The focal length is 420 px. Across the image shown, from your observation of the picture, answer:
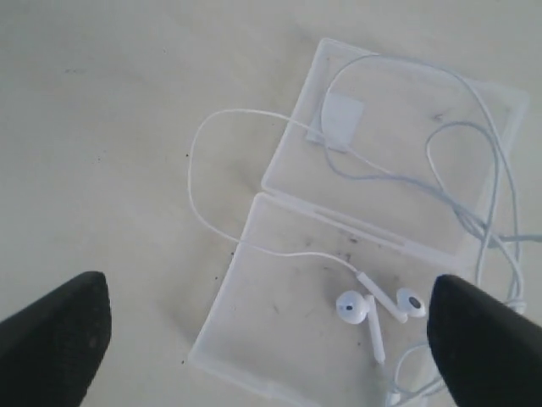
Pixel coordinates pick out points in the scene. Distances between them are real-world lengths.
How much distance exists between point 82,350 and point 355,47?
0.210m

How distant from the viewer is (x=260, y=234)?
0.755 feet

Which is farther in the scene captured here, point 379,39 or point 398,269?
point 379,39

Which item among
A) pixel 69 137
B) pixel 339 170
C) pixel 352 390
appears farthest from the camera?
pixel 69 137

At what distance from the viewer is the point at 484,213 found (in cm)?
21.5

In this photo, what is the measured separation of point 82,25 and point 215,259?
18.3 centimetres

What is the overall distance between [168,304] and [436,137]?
0.565 ft

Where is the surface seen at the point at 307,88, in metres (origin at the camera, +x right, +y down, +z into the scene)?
(0.022, -0.057, 0.244)

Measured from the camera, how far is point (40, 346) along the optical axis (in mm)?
84

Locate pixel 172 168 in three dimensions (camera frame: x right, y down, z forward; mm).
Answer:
(-58, -11, 249)

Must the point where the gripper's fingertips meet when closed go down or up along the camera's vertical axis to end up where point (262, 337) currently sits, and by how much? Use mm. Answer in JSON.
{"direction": "down", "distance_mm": 47}

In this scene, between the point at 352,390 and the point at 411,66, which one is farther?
the point at 411,66

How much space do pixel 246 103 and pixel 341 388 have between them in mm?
163

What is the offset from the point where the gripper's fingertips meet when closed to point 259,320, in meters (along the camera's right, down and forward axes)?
(-0.005, 0.038, 0.101)

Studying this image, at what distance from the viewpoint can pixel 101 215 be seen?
25.0 centimetres

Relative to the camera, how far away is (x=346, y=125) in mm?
235

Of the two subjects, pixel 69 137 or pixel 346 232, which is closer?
pixel 346 232

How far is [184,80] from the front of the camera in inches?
10.23

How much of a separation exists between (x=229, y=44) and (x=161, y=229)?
0.120 metres

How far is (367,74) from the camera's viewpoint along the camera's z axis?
24.0cm

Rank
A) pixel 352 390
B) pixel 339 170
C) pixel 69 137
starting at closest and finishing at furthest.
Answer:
pixel 352 390, pixel 339 170, pixel 69 137

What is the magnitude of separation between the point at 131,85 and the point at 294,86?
10.4cm

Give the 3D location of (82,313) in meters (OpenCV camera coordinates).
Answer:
(-0.045, 0.030, 0.101)

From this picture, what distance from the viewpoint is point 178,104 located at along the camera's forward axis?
0.257 meters

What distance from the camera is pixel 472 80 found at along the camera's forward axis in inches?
9.04

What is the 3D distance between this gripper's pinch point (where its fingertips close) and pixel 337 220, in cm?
11.2

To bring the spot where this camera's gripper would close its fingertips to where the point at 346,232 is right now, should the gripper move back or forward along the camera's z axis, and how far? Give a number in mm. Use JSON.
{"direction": "forward", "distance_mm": 102}
